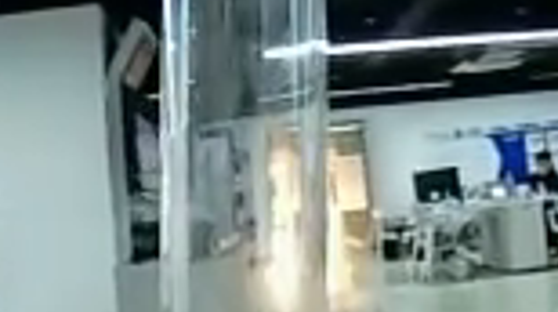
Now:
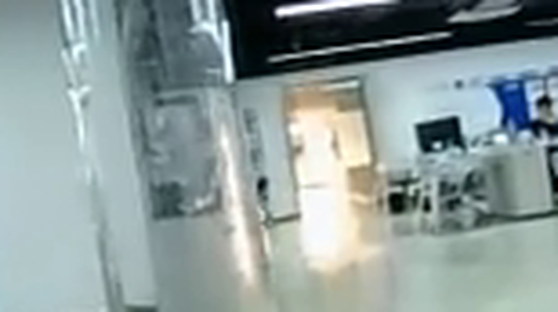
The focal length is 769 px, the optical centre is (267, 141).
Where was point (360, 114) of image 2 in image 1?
[359, 158]
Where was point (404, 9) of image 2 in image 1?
[407, 57]
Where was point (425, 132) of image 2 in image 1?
[423, 181]
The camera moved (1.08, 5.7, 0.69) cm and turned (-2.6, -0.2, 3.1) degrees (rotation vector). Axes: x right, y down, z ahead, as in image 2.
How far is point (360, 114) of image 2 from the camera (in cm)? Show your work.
Same point in image 1: (359, 158)
Lens distortion: small
Corrected for the turn = (359, 158) rotated by (2.6, 0.2, -3.1) degrees = (362, 118)
Parallax in y = 118 − 114 = 4 px, too small to triangulate
Depth ≈ 605.8 cm
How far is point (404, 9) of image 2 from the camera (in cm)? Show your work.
Same point in image 1: (407, 57)
Lens distortion: small
Corrected for the turn = (407, 57) rotated by (2.6, 0.2, -3.1) degrees = (405, 14)
Parallax in y = 14 − 9 = 5 px, too small to triangulate
Depth ≈ 577.6 cm
